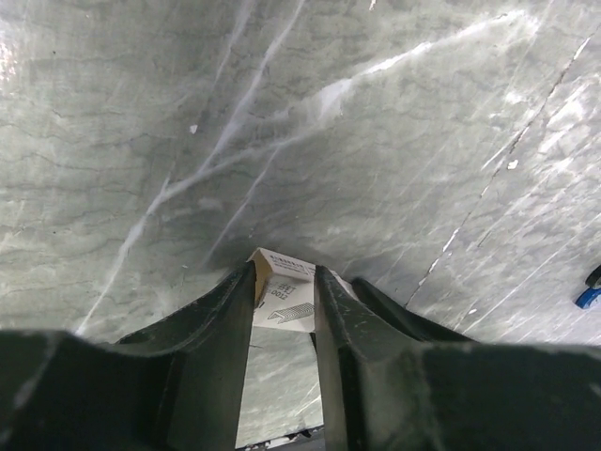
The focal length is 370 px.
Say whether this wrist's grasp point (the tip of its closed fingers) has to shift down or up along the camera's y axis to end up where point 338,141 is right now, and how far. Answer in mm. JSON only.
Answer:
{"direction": "up", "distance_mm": 50}

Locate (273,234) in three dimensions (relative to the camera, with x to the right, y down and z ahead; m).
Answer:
(-0.011, 0.003, 0.155)

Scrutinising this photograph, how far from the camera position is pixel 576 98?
179 mm

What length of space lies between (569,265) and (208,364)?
348 millimetres

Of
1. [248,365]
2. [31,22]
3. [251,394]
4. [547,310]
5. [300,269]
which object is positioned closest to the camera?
[31,22]

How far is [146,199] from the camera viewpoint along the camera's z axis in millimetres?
123

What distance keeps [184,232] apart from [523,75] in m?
0.155

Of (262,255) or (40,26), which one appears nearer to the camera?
(40,26)

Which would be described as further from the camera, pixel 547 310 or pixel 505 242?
pixel 547 310

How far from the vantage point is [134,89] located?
101mm

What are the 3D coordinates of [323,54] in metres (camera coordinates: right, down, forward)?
(0.008, -0.055, 0.116)

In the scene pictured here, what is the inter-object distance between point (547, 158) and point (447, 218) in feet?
0.215

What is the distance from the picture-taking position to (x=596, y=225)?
0.934ft

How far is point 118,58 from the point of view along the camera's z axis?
0.095m

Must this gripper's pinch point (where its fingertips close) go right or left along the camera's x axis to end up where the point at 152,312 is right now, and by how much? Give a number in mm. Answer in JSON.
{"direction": "left", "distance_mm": 56}

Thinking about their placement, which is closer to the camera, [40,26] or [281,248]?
[40,26]

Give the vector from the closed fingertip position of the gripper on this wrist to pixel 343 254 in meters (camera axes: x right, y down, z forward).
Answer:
(0.028, -0.005, 0.033)

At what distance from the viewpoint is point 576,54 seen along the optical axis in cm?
16.0

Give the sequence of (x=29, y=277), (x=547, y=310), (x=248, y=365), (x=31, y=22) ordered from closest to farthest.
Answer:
1. (x=31, y=22)
2. (x=29, y=277)
3. (x=248, y=365)
4. (x=547, y=310)

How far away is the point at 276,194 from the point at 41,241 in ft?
0.264

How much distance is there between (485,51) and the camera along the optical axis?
0.460 feet

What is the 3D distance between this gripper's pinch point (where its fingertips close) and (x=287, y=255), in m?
0.018

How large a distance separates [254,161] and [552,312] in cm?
39.0

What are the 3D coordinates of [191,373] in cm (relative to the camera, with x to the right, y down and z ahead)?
(-1.8, 2.5, 6.2)

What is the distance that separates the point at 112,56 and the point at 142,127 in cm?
2.0

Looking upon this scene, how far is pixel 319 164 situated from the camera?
5.60 inches

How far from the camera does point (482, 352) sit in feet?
0.110
